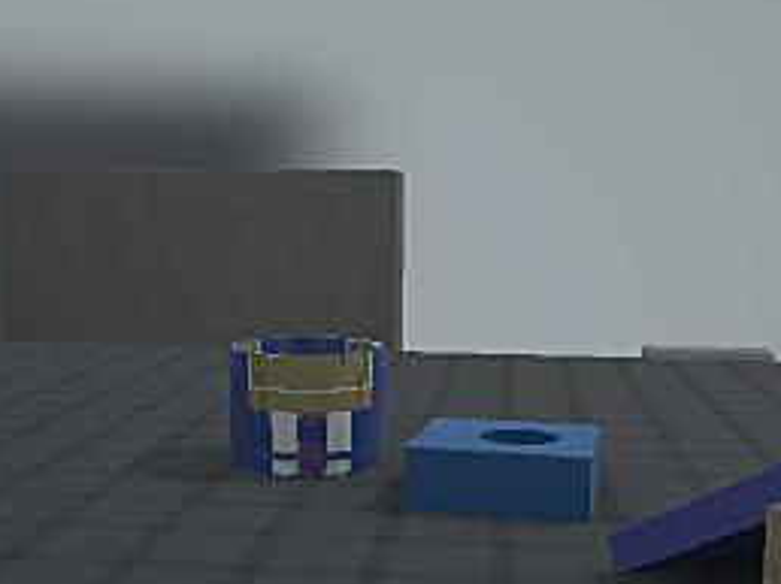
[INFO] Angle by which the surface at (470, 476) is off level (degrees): 90 deg
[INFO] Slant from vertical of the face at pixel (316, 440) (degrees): 2 deg
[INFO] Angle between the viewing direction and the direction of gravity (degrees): 86 deg
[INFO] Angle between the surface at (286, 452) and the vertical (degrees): 2 deg
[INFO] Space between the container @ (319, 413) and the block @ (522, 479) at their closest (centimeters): 2.7 cm
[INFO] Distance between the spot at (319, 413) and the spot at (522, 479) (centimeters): 10.1 cm
